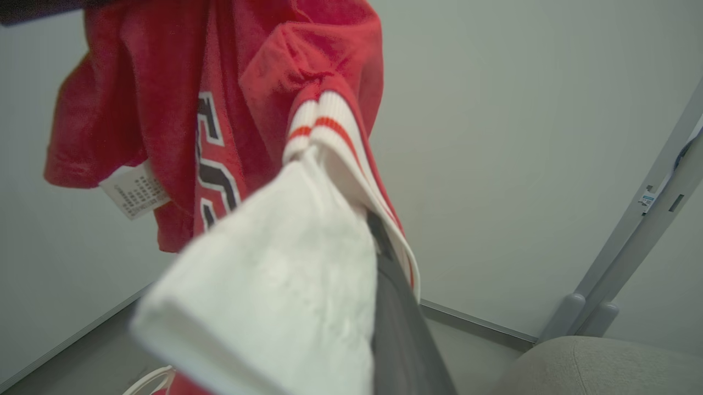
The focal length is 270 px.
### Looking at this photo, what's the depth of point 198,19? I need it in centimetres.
Roughly 11.5 cm.

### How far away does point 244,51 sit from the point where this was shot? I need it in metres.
Its depth is about 0.115 m.

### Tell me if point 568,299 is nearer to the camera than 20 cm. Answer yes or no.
no

